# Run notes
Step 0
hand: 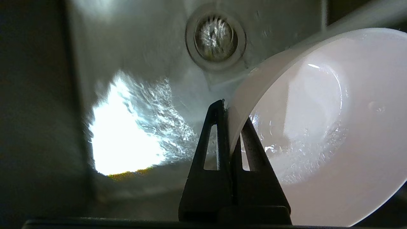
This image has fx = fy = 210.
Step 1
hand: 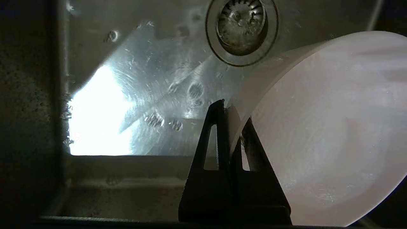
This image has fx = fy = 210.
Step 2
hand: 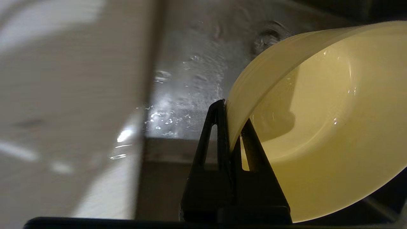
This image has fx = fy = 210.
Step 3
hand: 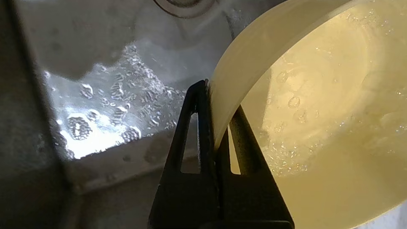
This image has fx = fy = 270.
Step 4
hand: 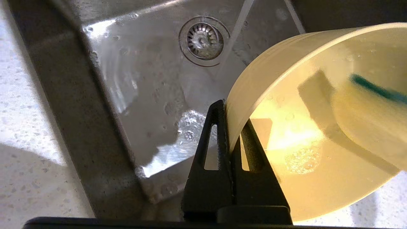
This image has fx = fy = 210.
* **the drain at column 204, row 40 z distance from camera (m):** 0.459
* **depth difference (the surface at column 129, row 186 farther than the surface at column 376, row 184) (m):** 0.198
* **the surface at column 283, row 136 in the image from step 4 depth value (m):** 0.170
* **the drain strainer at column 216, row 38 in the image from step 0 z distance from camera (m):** 0.369
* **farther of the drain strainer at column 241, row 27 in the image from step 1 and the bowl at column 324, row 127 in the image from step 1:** drain strainer
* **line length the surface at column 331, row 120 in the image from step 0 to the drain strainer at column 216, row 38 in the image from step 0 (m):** 0.262
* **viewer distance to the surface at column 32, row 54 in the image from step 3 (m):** 0.346
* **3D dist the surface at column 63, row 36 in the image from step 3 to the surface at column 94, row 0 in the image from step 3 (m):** 0.068
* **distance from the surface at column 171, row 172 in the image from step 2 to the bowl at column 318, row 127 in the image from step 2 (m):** 0.324
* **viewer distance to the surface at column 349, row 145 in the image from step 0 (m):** 0.164
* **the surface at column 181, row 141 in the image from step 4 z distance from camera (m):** 0.421
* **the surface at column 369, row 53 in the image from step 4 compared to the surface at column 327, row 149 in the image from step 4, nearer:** surface at column 369, row 53 in the image from step 4
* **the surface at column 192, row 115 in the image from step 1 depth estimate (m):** 0.330
